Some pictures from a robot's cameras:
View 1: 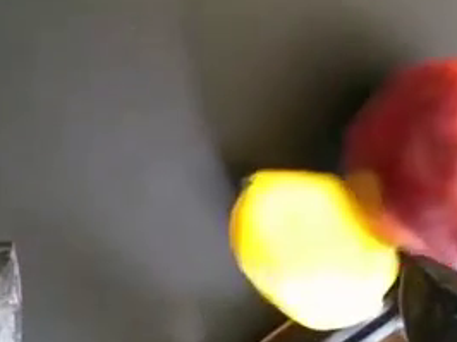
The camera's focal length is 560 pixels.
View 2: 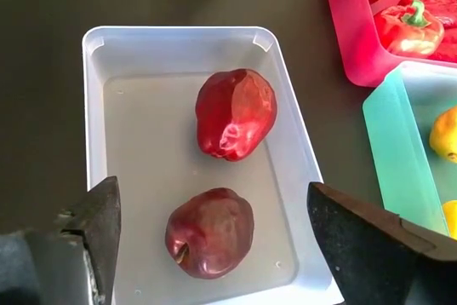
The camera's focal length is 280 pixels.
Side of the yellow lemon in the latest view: right.
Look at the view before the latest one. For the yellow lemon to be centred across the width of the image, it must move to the left.
